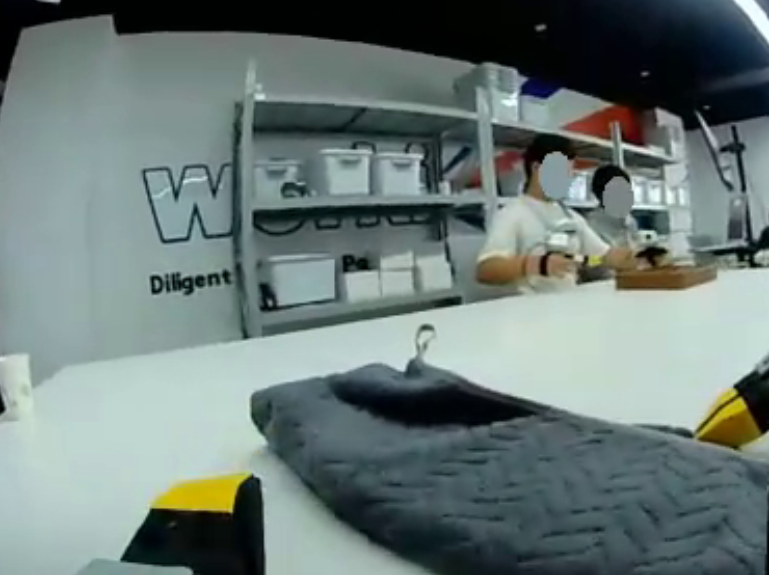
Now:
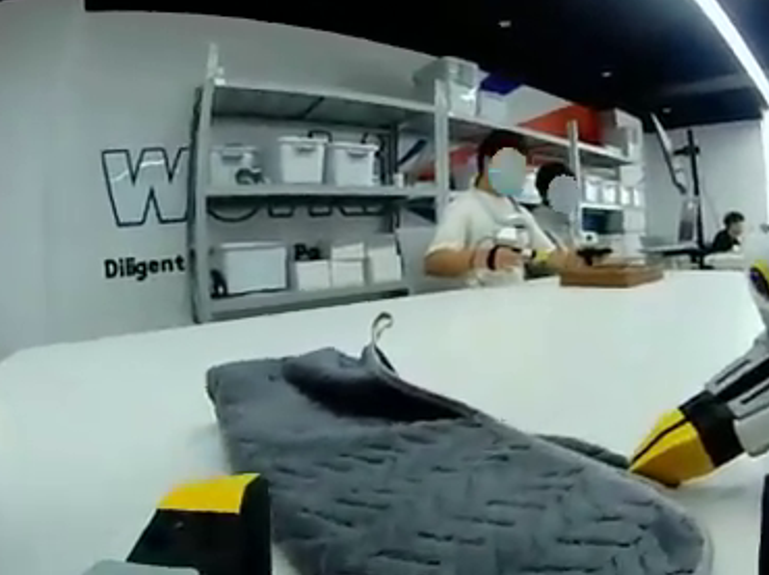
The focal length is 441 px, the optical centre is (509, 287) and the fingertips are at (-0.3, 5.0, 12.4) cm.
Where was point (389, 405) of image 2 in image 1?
[467, 411]
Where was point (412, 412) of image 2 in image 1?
[490, 415]
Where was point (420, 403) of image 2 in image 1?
[499, 406]
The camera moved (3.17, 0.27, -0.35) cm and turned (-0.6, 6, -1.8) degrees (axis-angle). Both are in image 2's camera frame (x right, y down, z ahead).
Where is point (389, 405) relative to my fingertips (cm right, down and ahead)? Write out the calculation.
In image 1: (467, 411)
Lens distortion: too large to triangulate
Depth ≈ 29.7 cm
Right of the camera ≈ -8.5 cm
Down from the camera ≈ 8.4 cm
From the fingertips = (right, down, depth) - fingertips = (-8.5, 8.4, 29.7) - (-0.3, 5.0, 12.4) = (-8.2, 3.4, 17.3) cm
Would closing now pinch that exact spot? no
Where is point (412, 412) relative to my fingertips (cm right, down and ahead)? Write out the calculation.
In image 1: (490, 415)
Lens distortion: too large to triangulate
Depth ≈ 29.5 cm
Right of the camera ≈ -6.8 cm
Down from the camera ≈ 8.7 cm
From the fingertips = (right, down, depth) - fingertips = (-6.8, 8.7, 29.5) - (-0.3, 5.0, 12.4) = (-6.5, 3.7, 17.1) cm
Would closing now pinch that exact spot? no
